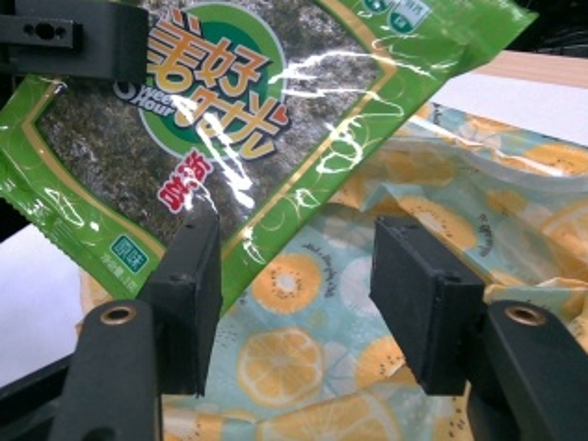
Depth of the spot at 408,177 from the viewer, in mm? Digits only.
253

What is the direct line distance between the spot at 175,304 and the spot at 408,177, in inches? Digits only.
8.2

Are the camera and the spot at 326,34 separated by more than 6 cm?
Yes.

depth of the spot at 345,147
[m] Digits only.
0.128

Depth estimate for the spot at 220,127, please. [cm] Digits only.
13.2

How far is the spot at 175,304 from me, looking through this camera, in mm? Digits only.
69

